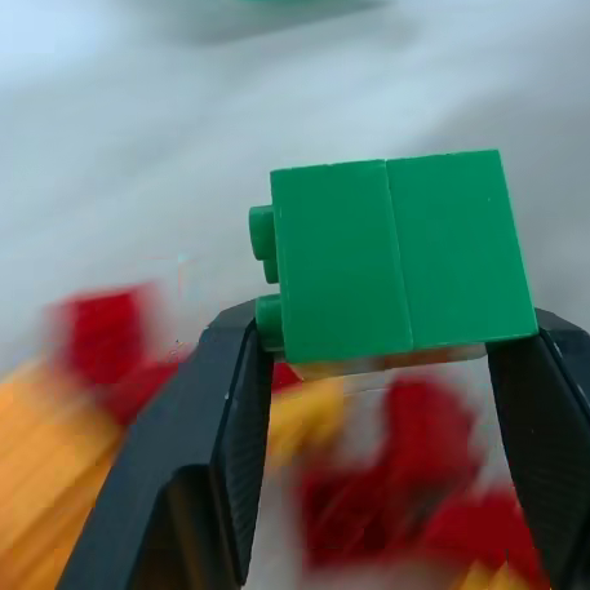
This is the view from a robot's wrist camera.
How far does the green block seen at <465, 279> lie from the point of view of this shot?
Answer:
8.1 centimetres
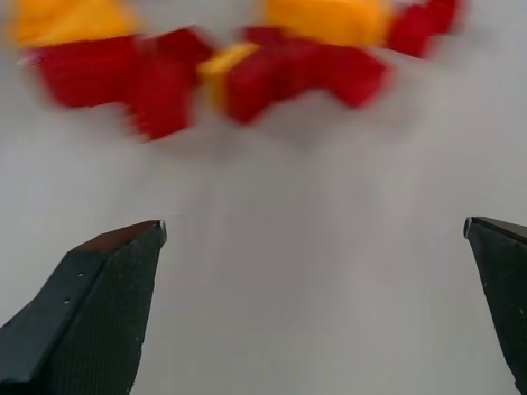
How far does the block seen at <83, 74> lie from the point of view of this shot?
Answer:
23.6 centimetres
